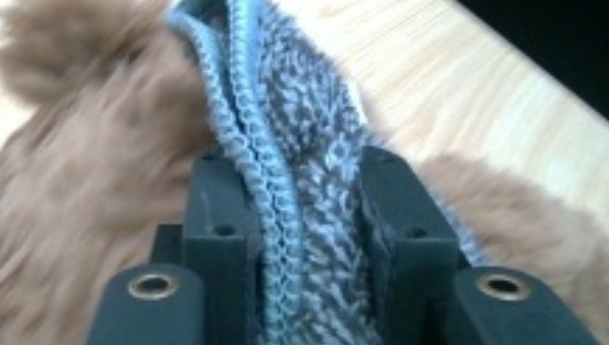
the grey towel at 293,290 distance to camera: 9.3 centimetres
point 307,242 vs point 545,304 depth delta: 2.3 centimetres
point 195,290 depth (from camera): 7.5 centimetres
measured depth of point 402,253: 8.4 centimetres
point 349,343 camera distance: 9.0 centimetres
range to point 587,130: 41.6 centimetres
point 307,169 z-depth: 10.5 centimetres
true distance the grey towel at 293,290 to point 307,242: 0.9 centimetres
